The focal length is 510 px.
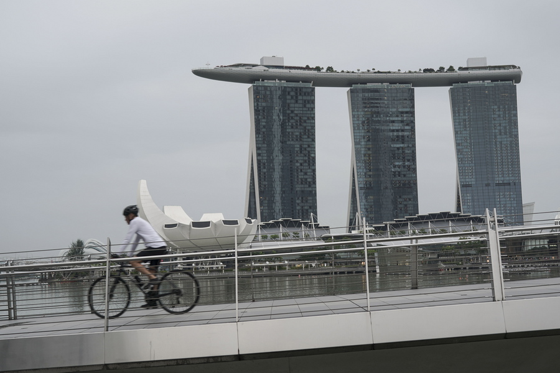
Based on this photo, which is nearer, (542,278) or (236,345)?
(236,345)

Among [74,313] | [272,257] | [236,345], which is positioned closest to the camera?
[236,345]

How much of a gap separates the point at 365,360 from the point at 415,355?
2.00ft

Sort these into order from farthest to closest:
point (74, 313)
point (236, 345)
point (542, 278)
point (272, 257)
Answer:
point (542, 278)
point (74, 313)
point (272, 257)
point (236, 345)

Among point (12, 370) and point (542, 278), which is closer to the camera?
point (12, 370)

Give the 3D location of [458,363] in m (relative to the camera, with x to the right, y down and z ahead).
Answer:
(2.23, 2.22, 6.31)

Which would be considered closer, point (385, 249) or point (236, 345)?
point (236, 345)

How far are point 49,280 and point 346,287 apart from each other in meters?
9.33

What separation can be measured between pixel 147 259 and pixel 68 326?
1.54m

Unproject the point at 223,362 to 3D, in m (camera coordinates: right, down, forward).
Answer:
(-0.68, 2.12, 6.08)

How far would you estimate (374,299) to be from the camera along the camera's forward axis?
7.93m

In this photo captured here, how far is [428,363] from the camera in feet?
20.6

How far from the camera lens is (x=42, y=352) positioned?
19.5ft

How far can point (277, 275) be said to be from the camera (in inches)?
356

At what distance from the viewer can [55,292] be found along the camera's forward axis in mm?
8375

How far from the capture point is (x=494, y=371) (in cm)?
639

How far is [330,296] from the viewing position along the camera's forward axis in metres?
9.46

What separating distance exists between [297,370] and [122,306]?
10.3ft

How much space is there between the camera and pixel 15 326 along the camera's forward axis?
776 cm

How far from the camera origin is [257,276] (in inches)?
393

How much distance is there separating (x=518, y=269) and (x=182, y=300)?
6.33 metres

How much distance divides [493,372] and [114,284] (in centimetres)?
532

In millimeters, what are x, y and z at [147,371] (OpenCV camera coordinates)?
(-1599, 2228, 6094)
